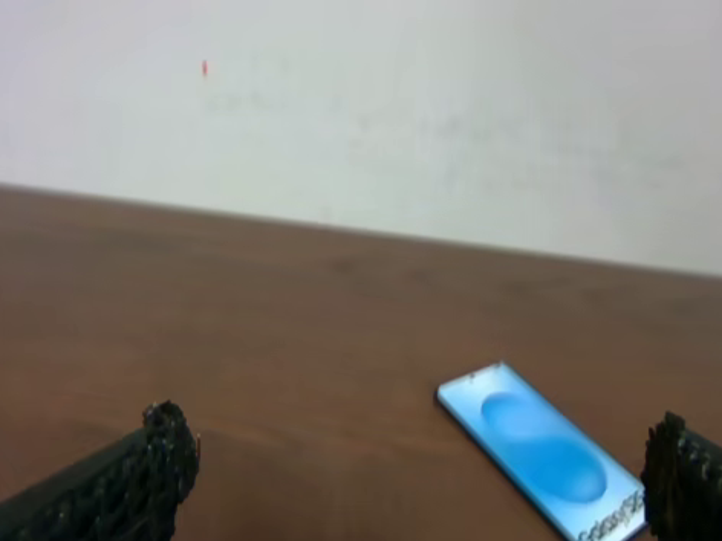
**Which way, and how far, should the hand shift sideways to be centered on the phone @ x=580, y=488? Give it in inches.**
4.1 right

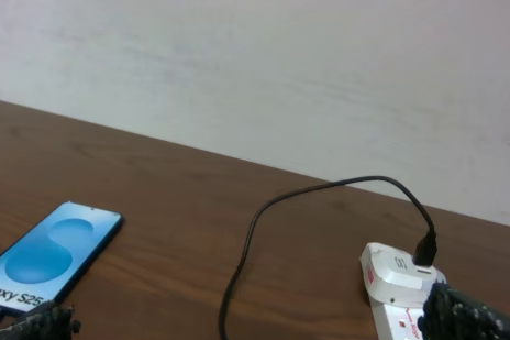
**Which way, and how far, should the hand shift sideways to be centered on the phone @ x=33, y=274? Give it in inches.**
7.0 left

